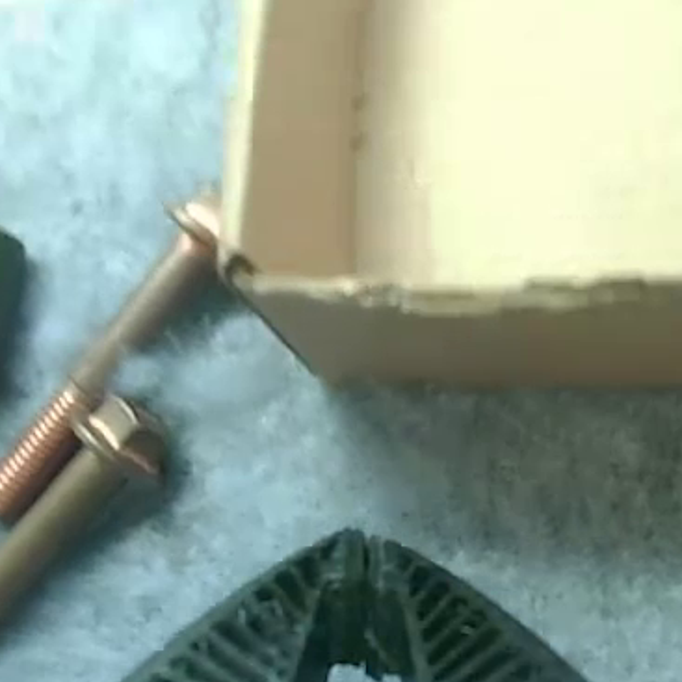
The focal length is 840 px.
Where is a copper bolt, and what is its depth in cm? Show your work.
Pixel: (184, 266)
Edges: (2, 518), (213, 207)
Size in the image = sqrt((213 - 2)^2 + (518 - 207)^2) = 376 px
Physical size: about 7.2 cm
Depth = focal length * physical size / size in the image = 840 * 7.2 / 376 = 16.1 cm
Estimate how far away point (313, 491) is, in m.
0.16
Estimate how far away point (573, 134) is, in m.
0.17
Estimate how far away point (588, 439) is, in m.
0.15
